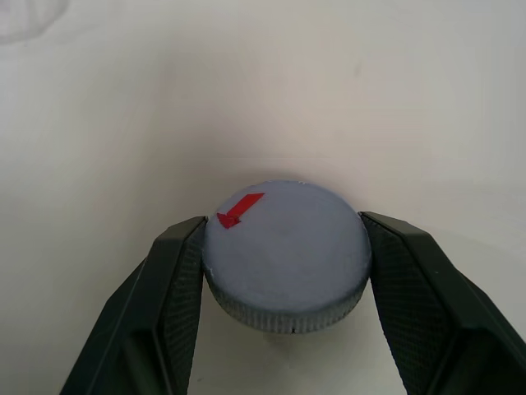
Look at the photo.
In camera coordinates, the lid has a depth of 84 mm.
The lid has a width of 44 mm.
